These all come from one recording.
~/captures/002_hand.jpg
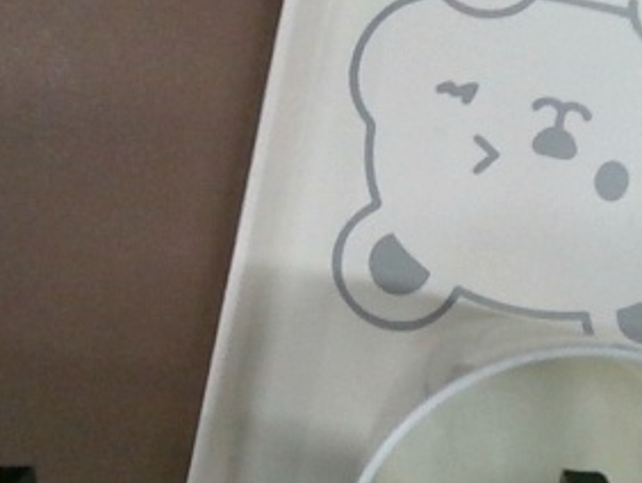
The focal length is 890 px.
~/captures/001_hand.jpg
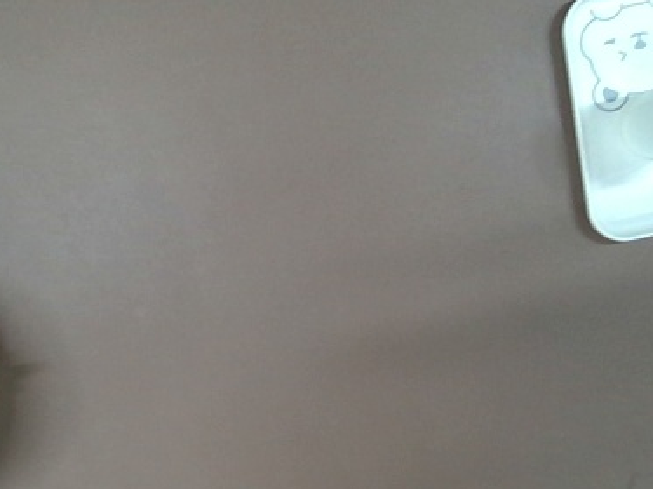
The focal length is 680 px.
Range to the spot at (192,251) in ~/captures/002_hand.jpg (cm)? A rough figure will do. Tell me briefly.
Roughly 22cm from the viewpoint.

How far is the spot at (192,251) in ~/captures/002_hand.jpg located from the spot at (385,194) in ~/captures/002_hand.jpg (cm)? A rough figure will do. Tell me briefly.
Somewhere around 5cm.

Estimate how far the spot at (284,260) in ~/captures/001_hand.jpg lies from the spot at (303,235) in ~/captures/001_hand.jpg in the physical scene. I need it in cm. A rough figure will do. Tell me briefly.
~3cm

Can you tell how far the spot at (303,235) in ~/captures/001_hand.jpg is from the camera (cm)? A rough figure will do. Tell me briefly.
I'd say 63cm.

